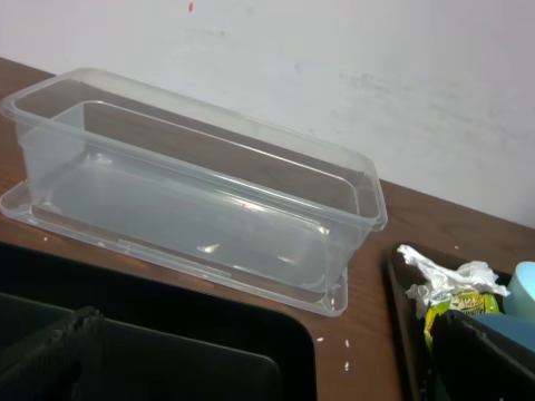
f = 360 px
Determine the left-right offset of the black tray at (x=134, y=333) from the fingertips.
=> Left 9.7cm.
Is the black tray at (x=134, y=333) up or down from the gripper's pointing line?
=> Down.
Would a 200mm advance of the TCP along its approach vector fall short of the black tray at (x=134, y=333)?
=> No.
